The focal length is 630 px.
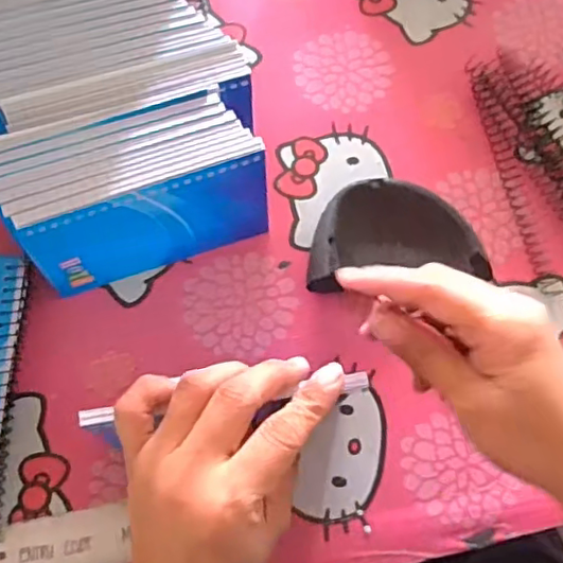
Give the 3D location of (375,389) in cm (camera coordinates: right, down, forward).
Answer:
(5.3, 6.1, 37.8)

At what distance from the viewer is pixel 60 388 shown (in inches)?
14.33

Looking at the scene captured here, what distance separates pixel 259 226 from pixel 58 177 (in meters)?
0.122

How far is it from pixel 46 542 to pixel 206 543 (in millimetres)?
138

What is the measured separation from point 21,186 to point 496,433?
0.249 metres

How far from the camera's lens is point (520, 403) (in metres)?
0.274

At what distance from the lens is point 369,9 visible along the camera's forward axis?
0.442m

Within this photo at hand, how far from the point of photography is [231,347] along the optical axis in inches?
14.81

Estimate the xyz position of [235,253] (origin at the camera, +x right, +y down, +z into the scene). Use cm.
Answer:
(-3.0, -1.9, 38.9)

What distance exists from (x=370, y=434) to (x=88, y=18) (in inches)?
11.16

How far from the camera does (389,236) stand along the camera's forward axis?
15.22 inches

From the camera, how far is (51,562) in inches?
13.50

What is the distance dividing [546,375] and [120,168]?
216 millimetres

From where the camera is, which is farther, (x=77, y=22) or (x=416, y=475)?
(x=416, y=475)

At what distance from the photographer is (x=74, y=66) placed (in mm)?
328

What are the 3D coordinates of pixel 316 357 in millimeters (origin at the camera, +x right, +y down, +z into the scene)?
(19, 43, 379)

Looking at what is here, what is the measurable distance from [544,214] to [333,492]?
214 millimetres

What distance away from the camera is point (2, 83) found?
0.319m

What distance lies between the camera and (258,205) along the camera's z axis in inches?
14.26
